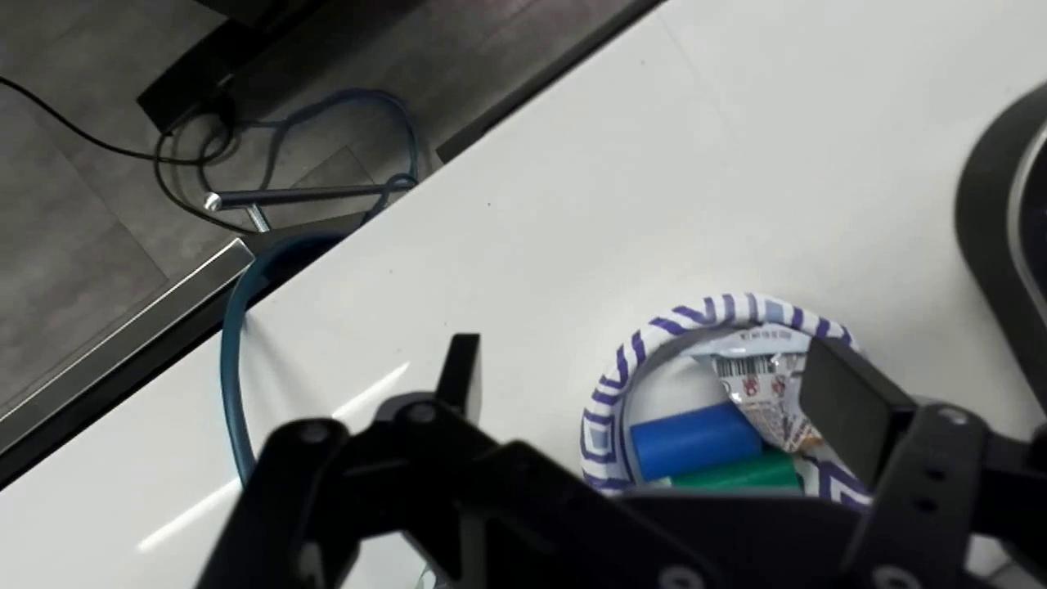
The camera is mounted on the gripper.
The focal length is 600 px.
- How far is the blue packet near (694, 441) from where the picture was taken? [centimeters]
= 30.3
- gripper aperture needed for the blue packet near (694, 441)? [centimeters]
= 3.0
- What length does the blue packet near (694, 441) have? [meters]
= 0.060
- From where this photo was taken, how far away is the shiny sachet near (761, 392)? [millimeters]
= 285
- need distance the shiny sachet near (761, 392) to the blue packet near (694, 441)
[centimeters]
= 4.2
